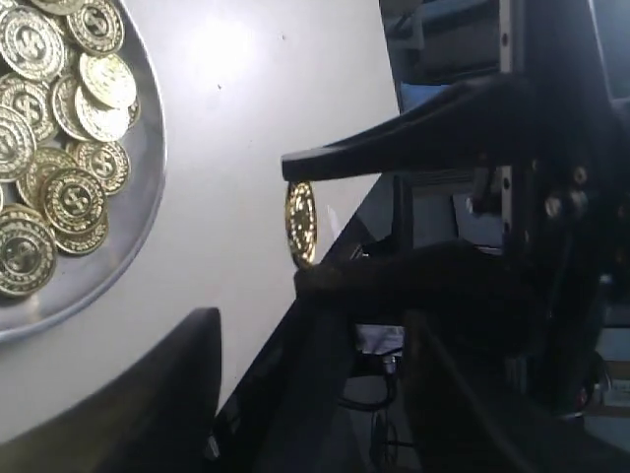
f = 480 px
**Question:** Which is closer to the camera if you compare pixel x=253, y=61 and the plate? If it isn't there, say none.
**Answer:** The plate

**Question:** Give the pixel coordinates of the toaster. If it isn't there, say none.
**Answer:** none

